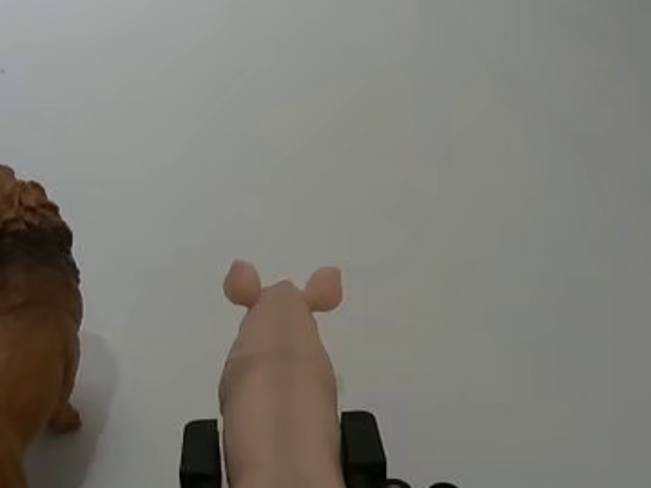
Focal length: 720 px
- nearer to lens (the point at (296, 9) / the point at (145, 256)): the point at (145, 256)
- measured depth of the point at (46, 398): 6 in
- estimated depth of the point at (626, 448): 9 in
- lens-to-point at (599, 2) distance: 17 in
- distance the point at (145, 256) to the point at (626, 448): 7 in
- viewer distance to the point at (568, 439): 9 in
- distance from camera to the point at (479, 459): 8 in
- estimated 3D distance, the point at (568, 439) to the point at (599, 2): 12 in
